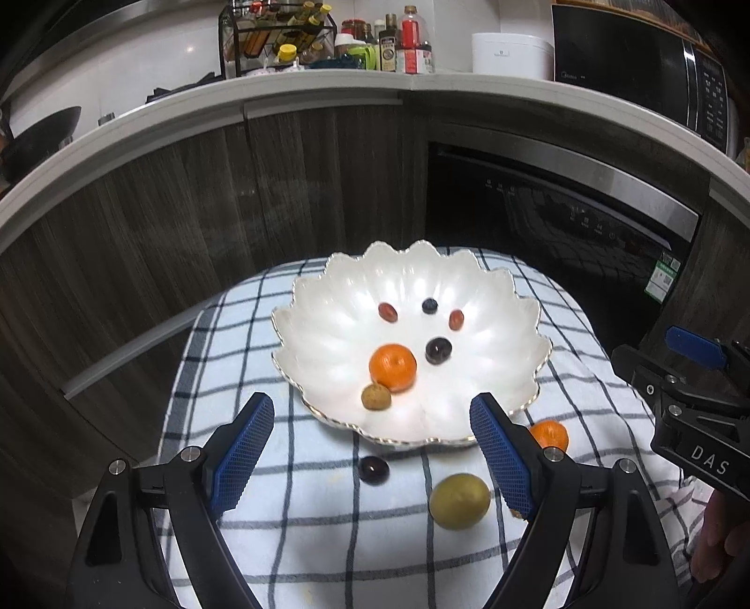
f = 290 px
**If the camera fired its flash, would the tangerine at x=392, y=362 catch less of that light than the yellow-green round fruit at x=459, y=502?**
yes

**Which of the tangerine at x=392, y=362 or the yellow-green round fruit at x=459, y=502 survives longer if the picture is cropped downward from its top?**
the yellow-green round fruit

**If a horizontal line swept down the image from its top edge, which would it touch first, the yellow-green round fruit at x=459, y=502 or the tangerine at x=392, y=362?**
the tangerine

